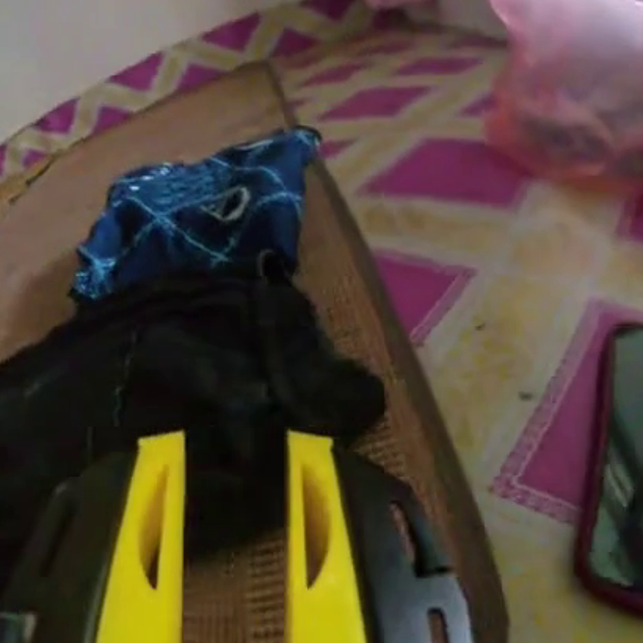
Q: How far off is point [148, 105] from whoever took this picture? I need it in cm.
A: 177.0 cm
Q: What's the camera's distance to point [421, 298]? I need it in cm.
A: 39.9 cm
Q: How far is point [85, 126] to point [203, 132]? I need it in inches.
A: 43.7 in
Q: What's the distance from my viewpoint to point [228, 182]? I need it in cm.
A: 56.0 cm
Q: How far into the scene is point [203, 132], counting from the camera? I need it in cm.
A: 104.4 cm
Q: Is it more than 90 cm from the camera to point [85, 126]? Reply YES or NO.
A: YES
